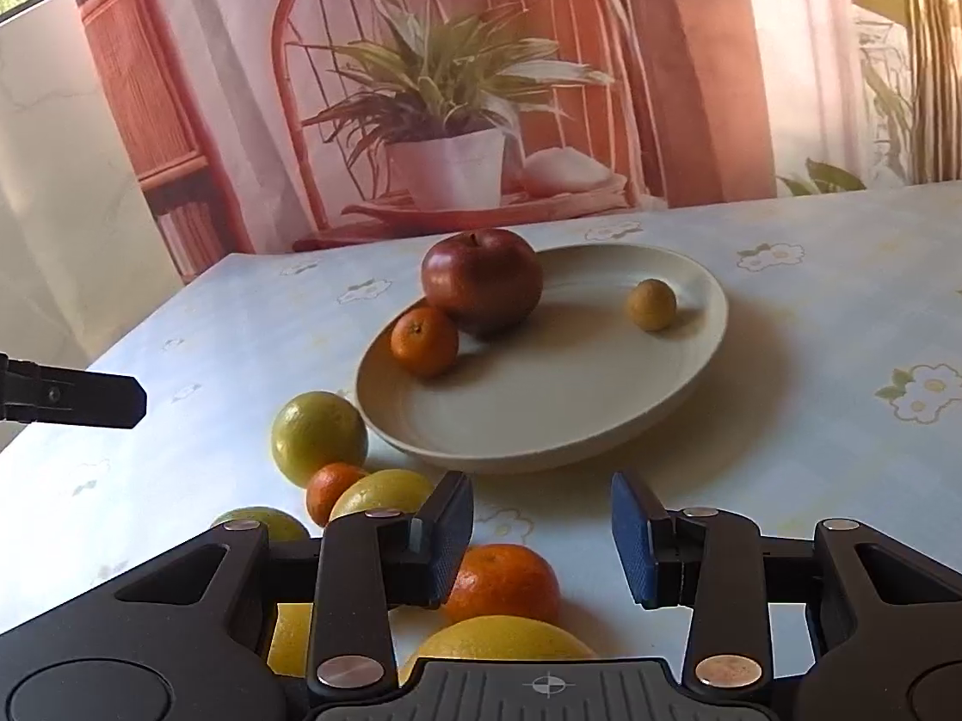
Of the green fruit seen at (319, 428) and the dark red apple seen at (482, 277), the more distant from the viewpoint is the dark red apple.
